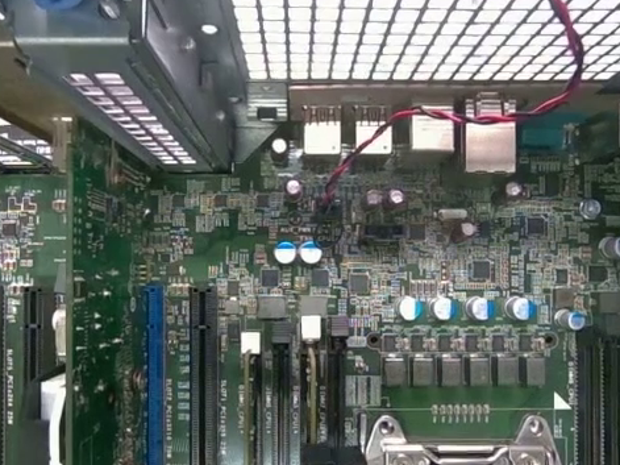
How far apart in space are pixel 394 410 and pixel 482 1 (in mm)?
138

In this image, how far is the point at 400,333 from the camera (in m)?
0.194

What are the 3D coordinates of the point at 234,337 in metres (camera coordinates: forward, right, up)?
(0.192, -0.028, -0.039)

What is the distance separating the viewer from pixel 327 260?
0.645 feet

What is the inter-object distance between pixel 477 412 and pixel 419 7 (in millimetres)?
143

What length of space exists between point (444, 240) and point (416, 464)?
8.3cm

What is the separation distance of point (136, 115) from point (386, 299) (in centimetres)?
11.1

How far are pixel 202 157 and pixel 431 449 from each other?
0.436 feet

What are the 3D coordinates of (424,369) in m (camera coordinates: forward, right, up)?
(0.188, 0.042, -0.050)

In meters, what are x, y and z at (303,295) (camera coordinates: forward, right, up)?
(0.191, -0.002, -0.023)

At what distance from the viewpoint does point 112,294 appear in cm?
14.8

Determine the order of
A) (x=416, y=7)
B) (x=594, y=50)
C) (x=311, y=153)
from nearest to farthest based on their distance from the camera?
(x=416, y=7), (x=594, y=50), (x=311, y=153)

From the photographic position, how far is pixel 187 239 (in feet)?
0.644

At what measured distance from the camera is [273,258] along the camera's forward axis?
0.196m

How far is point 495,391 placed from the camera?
0.634ft

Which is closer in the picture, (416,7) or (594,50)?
(416,7)

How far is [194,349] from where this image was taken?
0.188m

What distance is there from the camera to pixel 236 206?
19.8cm

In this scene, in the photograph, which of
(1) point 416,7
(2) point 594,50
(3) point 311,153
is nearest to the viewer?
(1) point 416,7

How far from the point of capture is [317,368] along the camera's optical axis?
190 mm

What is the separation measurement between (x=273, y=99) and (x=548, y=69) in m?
0.084

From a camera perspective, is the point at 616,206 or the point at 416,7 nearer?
the point at 416,7

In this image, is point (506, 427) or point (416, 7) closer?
point (416, 7)
